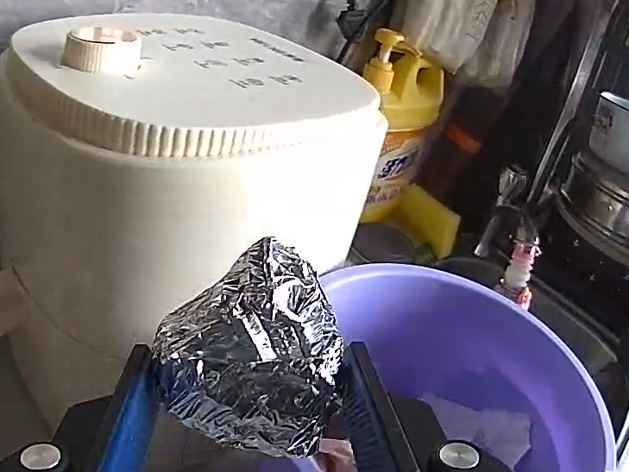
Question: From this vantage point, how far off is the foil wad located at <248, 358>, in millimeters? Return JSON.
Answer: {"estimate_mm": 114}

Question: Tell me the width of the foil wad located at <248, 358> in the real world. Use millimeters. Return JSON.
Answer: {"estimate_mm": 44}

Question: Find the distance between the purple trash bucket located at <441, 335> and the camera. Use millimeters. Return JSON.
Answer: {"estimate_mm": 317}

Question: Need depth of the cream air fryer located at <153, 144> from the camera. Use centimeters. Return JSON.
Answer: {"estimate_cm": 19.7}

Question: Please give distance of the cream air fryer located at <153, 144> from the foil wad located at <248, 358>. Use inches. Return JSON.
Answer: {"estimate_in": 4.2}

